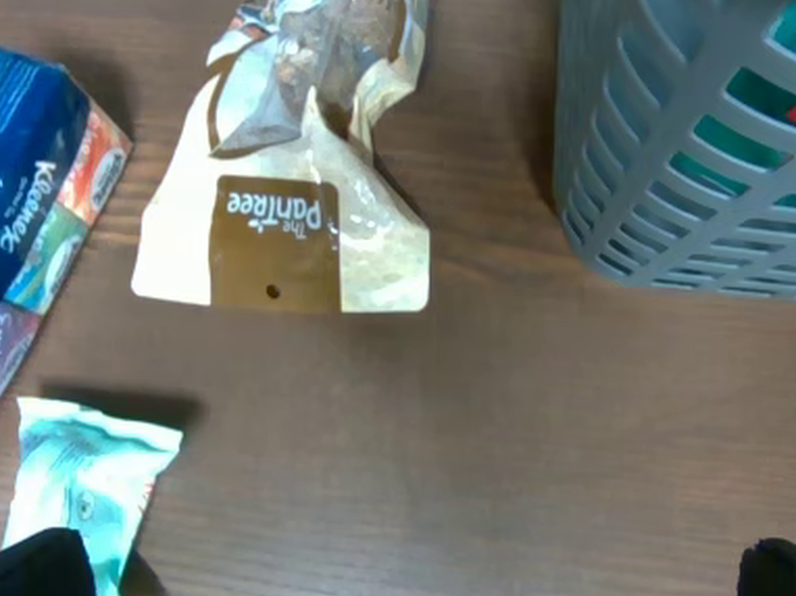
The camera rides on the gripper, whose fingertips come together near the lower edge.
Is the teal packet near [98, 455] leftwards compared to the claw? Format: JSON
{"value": true}
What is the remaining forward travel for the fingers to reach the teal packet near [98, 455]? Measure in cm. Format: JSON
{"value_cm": 17}
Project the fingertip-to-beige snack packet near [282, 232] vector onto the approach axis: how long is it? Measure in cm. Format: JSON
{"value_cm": 25}
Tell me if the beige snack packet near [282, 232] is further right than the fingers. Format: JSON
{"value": false}
